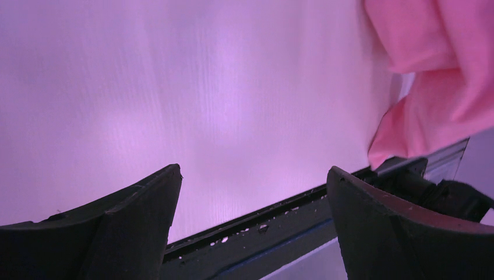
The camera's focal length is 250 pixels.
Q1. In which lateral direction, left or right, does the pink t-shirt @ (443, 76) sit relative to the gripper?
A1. right

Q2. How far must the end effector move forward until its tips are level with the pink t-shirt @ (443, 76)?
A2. 200 millimeters

